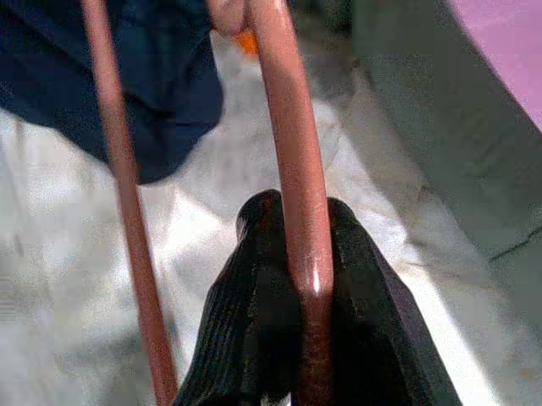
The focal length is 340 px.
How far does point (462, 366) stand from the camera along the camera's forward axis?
0.646 m

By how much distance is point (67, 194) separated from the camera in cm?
85.4

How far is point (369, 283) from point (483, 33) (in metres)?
0.541

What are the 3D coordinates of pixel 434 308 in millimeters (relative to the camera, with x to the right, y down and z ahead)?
(334, 221, 691)

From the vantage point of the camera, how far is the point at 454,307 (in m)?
0.689

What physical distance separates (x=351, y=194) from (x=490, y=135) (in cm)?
36.4

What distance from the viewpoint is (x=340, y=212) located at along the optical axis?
0.078 m

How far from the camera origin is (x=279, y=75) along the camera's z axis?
71 mm

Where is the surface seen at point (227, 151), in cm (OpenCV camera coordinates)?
(-10.8, -12.0, 87.0)

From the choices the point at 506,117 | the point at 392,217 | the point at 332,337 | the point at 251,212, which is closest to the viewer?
the point at 332,337

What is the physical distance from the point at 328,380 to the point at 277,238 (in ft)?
0.093

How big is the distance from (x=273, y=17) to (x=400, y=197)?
0.795 metres

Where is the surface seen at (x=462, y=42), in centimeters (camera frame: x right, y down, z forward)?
(27.0, -21.9, 47.7)

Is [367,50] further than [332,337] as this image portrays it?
Yes

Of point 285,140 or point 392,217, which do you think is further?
point 392,217

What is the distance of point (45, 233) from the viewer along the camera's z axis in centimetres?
81.9

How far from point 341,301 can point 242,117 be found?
0.890 meters

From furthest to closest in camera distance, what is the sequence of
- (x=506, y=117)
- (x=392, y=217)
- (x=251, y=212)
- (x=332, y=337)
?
(x=392, y=217) → (x=506, y=117) → (x=251, y=212) → (x=332, y=337)

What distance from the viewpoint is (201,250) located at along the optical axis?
0.764m

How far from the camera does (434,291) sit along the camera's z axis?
0.707 m

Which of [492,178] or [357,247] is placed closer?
[357,247]

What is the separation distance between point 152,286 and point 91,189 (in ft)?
2.768

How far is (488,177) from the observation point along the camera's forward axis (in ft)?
1.698
